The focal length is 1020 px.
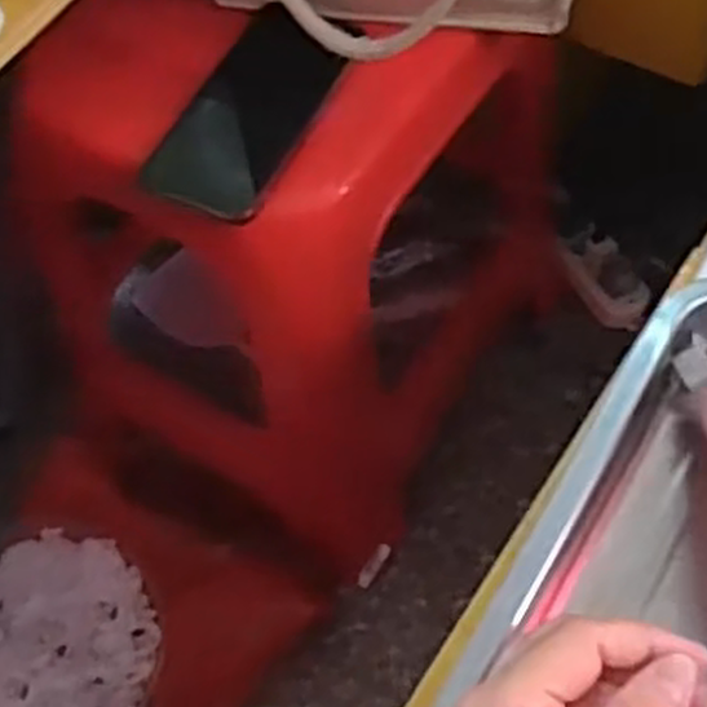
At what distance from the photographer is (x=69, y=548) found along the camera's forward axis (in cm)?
105.3

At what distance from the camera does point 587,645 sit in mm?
339

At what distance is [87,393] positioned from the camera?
969 mm

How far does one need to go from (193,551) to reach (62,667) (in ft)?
0.552

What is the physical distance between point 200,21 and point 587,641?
0.517 metres

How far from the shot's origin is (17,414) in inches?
42.23

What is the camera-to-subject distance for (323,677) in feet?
3.234

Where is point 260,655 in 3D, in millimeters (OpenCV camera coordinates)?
(-88, 283, 958)

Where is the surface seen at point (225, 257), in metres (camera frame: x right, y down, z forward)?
(-0.084, -0.063, 0.669)

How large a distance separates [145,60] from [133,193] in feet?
0.303

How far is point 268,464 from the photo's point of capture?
885 millimetres

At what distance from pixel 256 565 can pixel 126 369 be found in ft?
0.722

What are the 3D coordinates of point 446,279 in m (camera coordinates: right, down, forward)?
(0.106, -0.084, 1.172)

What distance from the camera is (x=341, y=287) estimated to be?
702 mm

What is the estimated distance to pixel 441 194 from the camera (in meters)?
1.146

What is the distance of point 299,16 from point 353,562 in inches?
22.38

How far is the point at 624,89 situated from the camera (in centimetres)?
105.8
